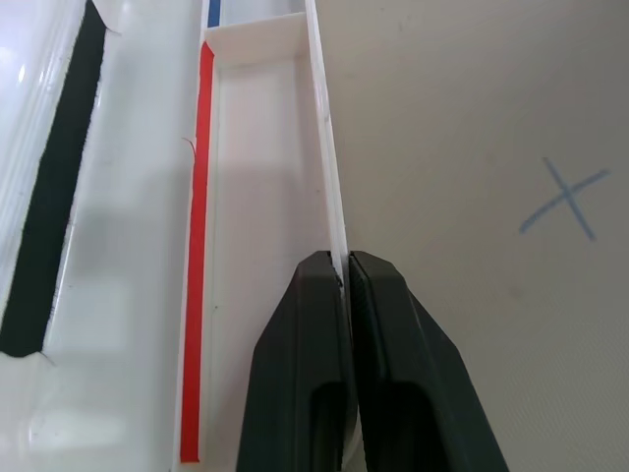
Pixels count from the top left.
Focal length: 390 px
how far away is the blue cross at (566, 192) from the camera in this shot Approximately 0.11 m.
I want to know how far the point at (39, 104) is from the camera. 0.12 m or so.
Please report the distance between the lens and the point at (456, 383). Its depth is about 0.06 m.
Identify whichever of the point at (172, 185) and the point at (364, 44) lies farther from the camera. I think the point at (364, 44).
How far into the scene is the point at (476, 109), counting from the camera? Roughly 0.13 m from the viewpoint.
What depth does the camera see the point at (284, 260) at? It's 0.11 m away.
